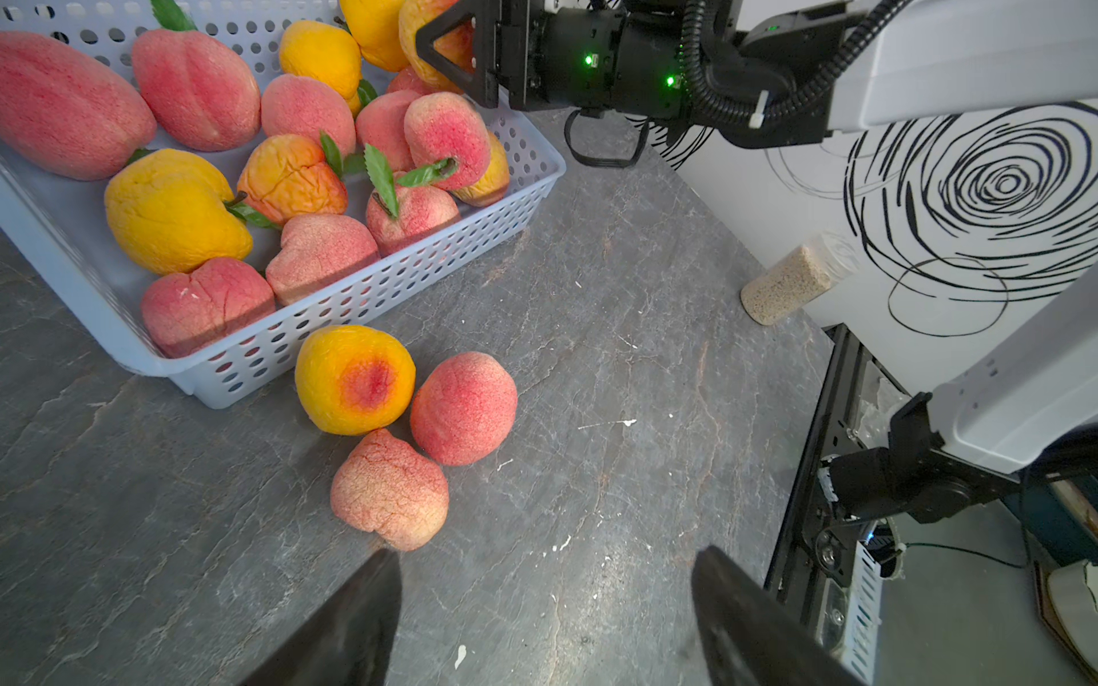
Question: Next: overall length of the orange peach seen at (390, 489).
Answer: 2.6 inches

